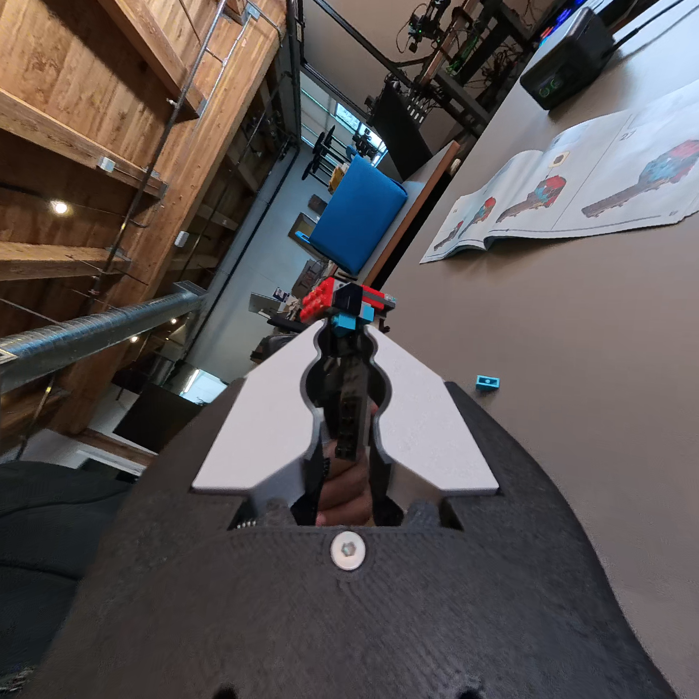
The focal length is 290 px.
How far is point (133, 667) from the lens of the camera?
0.038 metres

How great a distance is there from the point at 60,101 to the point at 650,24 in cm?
407.0

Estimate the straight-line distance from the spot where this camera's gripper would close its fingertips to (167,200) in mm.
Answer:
5217

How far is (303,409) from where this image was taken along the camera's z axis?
83 millimetres

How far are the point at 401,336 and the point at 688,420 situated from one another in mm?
325

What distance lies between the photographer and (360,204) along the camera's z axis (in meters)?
1.199

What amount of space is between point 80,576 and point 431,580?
290mm

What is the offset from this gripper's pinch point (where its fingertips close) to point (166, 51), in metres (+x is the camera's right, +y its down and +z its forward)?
(-1.807, -2.921, 2.740)

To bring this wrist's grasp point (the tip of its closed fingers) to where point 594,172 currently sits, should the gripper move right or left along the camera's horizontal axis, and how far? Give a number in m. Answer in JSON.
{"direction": "right", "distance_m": 0.213}

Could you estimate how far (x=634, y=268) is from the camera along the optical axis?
184 mm

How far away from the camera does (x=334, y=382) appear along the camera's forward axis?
224mm

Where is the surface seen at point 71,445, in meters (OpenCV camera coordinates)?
(-4.308, 1.479, 4.540)

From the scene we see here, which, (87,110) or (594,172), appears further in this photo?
(87,110)

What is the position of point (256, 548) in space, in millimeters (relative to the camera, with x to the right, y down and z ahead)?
(-16, 34, 50)

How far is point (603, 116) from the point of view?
0.892 feet

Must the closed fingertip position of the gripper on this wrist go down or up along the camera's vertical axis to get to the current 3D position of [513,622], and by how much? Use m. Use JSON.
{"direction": "down", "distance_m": 0.055}

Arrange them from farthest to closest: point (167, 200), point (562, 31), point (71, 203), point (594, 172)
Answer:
point (167, 200), point (71, 203), point (562, 31), point (594, 172)

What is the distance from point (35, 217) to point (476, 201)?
4.304m

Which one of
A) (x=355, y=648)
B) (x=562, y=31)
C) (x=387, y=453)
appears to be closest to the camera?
(x=355, y=648)

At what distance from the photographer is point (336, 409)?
24.2cm

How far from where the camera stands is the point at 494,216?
0.349m

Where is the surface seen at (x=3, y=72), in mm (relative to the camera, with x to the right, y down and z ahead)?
(-2498, -1994, 2115)

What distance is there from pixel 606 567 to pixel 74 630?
0.182 meters

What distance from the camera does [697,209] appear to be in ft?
0.556

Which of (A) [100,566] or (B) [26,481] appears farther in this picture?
(B) [26,481]

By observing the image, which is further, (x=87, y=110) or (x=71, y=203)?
(x=71, y=203)

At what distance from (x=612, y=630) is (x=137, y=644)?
71 millimetres
